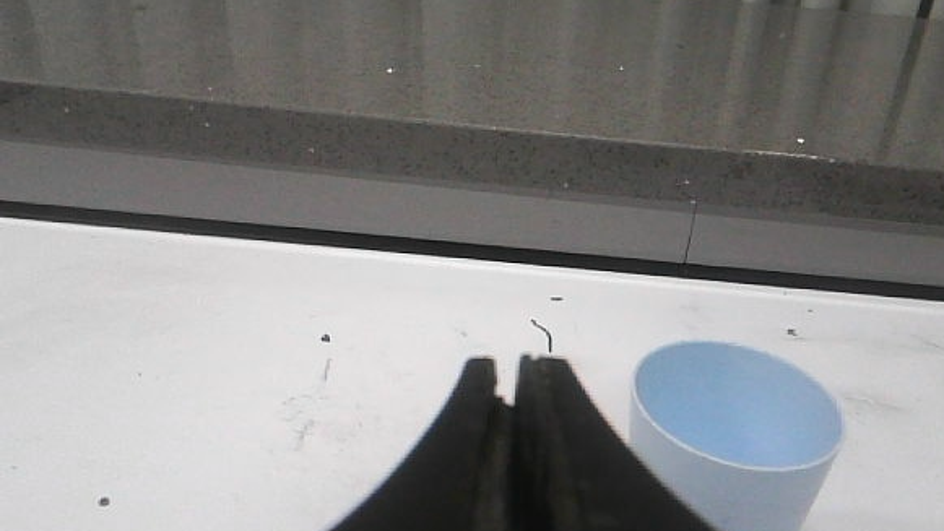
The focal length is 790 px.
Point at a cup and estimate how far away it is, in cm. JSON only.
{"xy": [735, 427], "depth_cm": 32.5}
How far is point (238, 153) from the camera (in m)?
0.525
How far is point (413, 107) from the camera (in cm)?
53.2
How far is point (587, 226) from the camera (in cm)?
53.8
